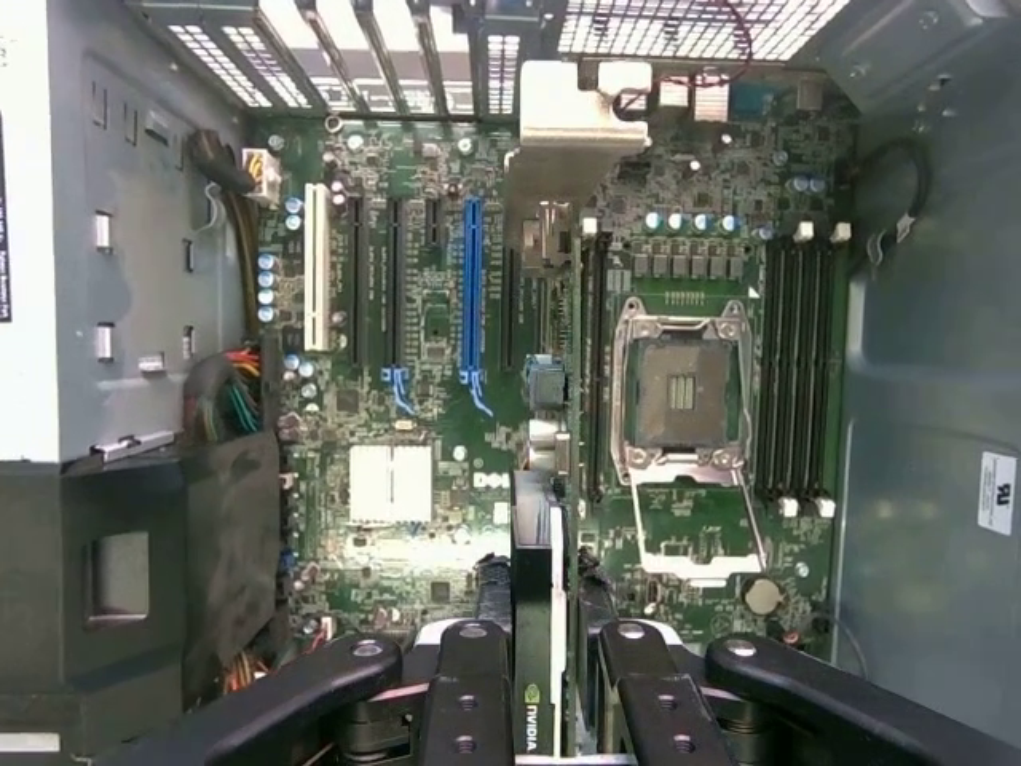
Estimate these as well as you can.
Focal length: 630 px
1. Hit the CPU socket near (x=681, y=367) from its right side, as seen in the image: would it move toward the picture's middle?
yes
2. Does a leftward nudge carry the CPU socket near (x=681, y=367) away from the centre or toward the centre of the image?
toward the centre
